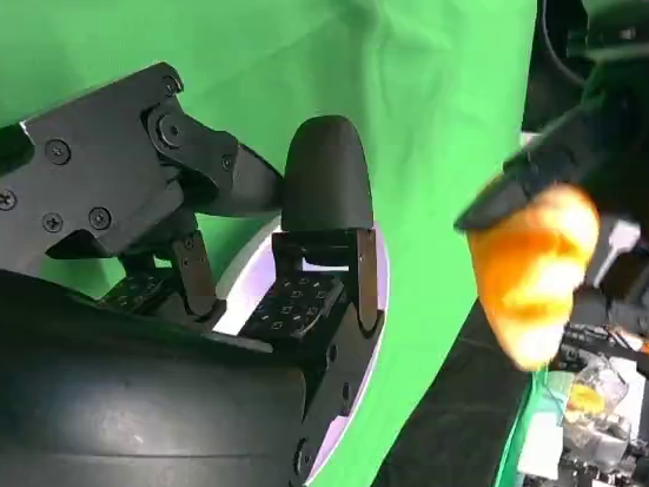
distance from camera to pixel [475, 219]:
20.6 cm
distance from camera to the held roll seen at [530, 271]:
19.1 cm
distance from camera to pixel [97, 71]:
15.6 cm
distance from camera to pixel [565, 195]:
19.7 cm
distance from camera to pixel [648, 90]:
19.8 cm
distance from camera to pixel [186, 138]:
10.5 cm
